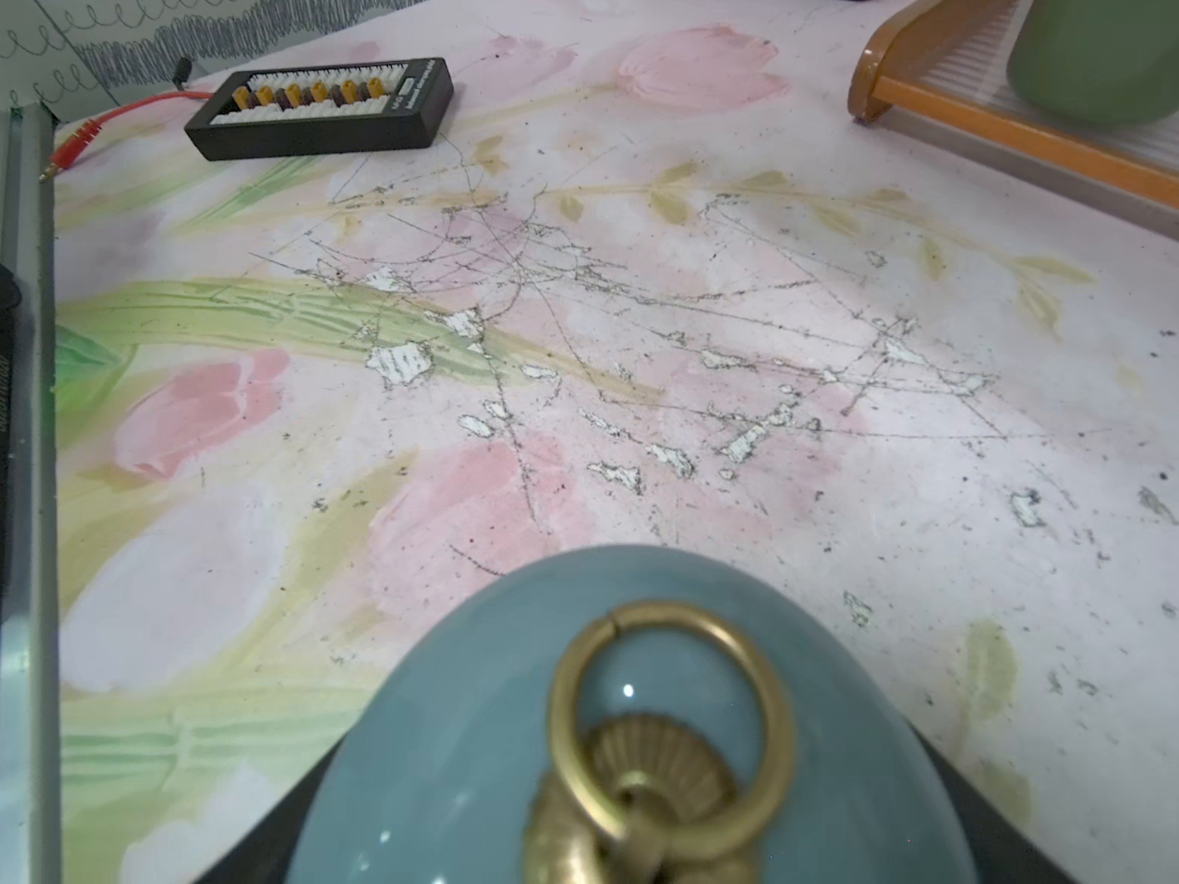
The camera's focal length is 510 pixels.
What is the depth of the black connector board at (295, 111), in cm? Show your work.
True size ≈ 15.0 cm
Opposite edges: (191, 118), (449, 101)
Size in the image = √((449 - 191)² + (118 - 101)²) = 259 px
Distance = focal length × true size / size in the image = 510 × 15.0 / 259 = 29.5 cm
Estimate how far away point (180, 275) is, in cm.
24.9
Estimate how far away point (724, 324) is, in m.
0.207
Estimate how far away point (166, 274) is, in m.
0.251
